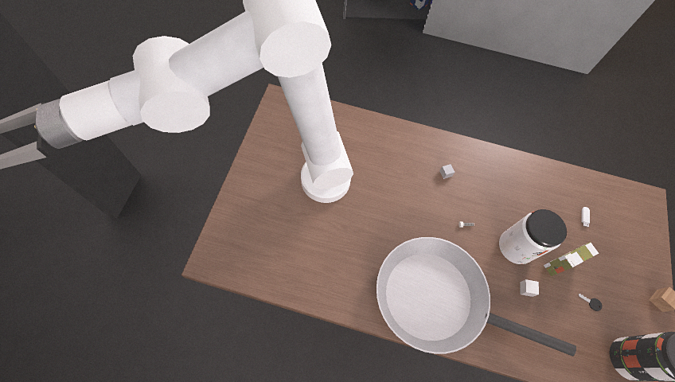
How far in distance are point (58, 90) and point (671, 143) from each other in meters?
2.58

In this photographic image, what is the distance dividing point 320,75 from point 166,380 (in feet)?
4.31

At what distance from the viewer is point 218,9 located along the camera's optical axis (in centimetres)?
216.9

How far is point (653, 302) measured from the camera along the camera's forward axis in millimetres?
890

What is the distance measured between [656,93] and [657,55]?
0.28 meters

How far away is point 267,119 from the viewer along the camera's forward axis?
1044 mm

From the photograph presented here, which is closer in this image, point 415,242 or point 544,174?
point 415,242

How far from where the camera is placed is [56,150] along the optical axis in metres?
1.24

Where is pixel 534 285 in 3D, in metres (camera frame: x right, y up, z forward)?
(0.428, -0.205, 0.870)

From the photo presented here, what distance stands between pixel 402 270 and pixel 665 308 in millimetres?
579

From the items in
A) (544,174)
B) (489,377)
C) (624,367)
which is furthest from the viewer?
(489,377)

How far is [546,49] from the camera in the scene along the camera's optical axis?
6.728 ft

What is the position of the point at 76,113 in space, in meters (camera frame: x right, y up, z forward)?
(-0.347, 0.103, 0.533)

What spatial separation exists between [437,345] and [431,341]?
0.063ft

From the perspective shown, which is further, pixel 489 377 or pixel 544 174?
pixel 489 377

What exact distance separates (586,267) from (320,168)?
65.5 cm

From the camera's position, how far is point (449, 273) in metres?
0.90

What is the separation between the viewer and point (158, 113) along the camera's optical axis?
1.789 feet

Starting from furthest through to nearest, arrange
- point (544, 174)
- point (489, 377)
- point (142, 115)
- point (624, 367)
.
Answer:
point (489, 377), point (544, 174), point (624, 367), point (142, 115)

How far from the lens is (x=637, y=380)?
2.652ft

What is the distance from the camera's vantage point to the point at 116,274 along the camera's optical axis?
1.56 meters

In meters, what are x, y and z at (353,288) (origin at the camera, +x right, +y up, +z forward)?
(0.036, -0.213, 0.874)

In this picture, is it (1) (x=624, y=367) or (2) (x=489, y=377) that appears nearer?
(1) (x=624, y=367)
